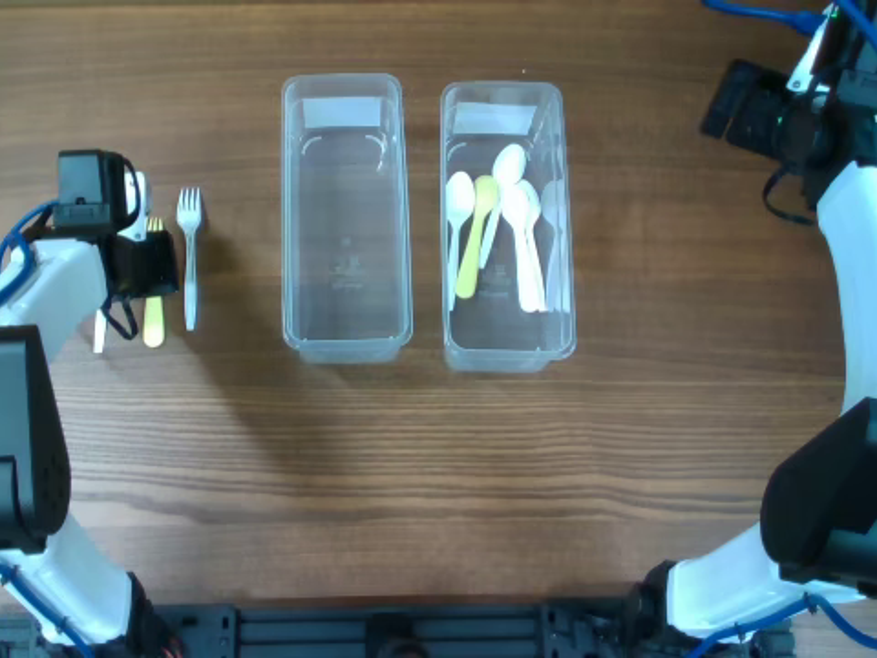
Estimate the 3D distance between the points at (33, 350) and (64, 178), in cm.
29.6
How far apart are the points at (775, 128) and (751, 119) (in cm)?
3.4
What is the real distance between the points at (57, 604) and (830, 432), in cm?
51.1
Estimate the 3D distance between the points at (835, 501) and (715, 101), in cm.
41.5
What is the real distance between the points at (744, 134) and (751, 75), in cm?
5.2
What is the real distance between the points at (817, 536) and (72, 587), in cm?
47.5
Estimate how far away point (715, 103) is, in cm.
73.4
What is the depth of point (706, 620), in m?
0.635
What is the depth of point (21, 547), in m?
0.500
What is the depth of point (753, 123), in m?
0.714
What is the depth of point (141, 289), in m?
0.857
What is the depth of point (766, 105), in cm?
70.7
